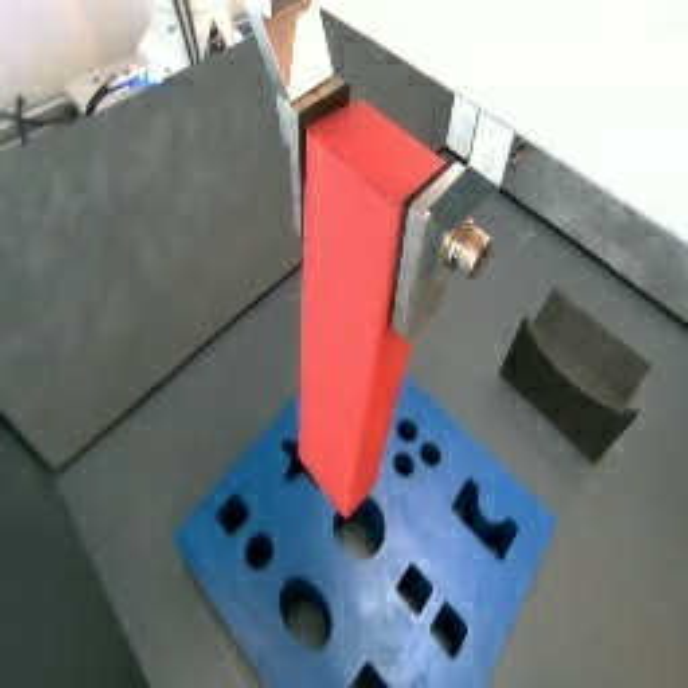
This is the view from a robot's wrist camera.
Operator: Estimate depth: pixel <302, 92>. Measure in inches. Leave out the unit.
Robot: 5.1
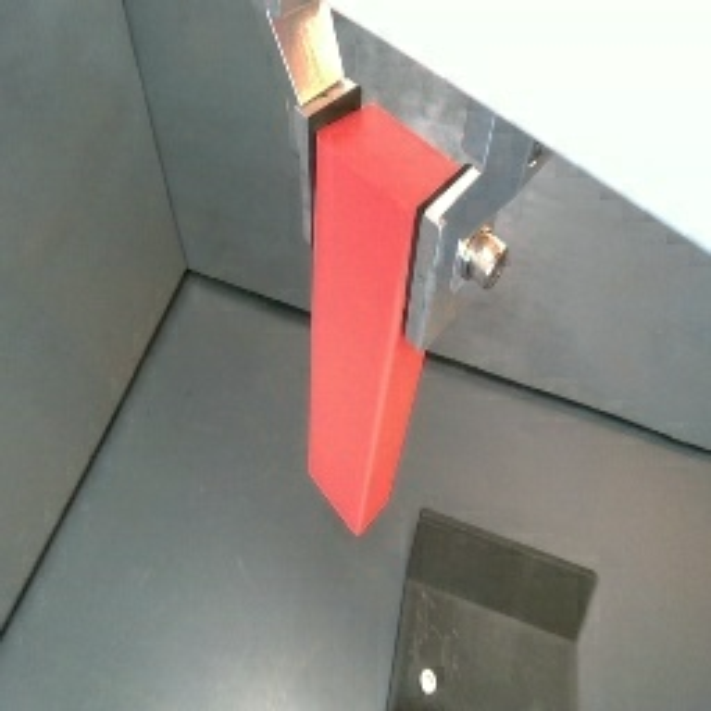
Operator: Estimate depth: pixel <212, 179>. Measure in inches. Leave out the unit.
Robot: 15.9
